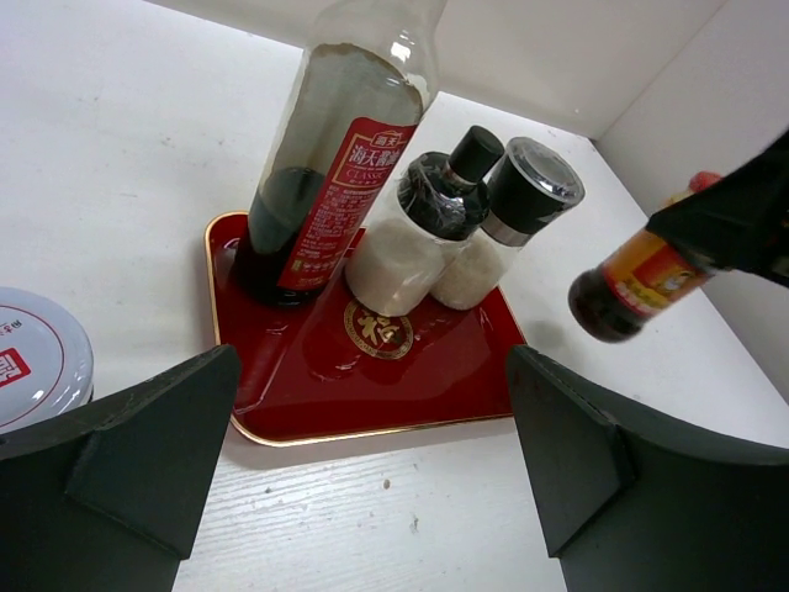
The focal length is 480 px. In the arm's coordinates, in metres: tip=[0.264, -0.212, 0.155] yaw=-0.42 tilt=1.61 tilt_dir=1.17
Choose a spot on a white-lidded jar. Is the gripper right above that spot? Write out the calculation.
White-lidded jar: pixel (44, 345)
Where the gripper would land: (250, 503)
Offset right in the picture ~ -0.093 m
Offset up in the picture ~ 0.005 m
Picture right, in the arm's axes = (cos(yaw), sin(yaw)) = (cos(-0.42), sin(-0.42)) = (0.913, -0.408)
Picture up, in the arm's axes = (-sin(yaw), cos(yaw)) = (0.408, 0.913)
Move = offset right * picture right + offset up * picture up = -0.093 * (0.913, -0.408) + 0.005 * (0.408, 0.913) = (-0.083, 0.043) m
Goal = tip + move = (0.264, -0.212) + (-0.083, 0.043) = (0.181, -0.169) m
Length of the move = sqrt((-0.083)**2 + 0.043**2) = 0.093 m
Lined up (within 0.02 m)? 0.093 >= 0.02, so no
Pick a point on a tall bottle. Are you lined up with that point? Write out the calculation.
Tall bottle: pixel (365, 86)
Where the gripper would land: (250, 503)
Offset right in the picture ~ -0.018 m, after correcting for the viewing angle (in raw pixels, the point is right of the landing spot)
Offset up in the picture ~ 0.118 m
Picture right, in the arm's axes = (cos(yaw), sin(yaw)) = (cos(-0.42), sin(-0.42)) = (0.913, -0.408)
Picture up, in the arm's axes = (-sin(yaw), cos(yaw)) = (0.408, 0.913)
Move = offset right * picture right + offset up * picture up = -0.018 * (0.913, -0.408) + 0.118 * (0.408, 0.913) = (0.032, 0.115) m
Goal = tip + move = (0.264, -0.212) + (0.032, 0.115) = (0.296, -0.097) m
Length of the move = sqrt(0.032**2 + 0.115**2) = 0.119 m
Lined up (within 0.02 m)? 0.119 >= 0.02, so no
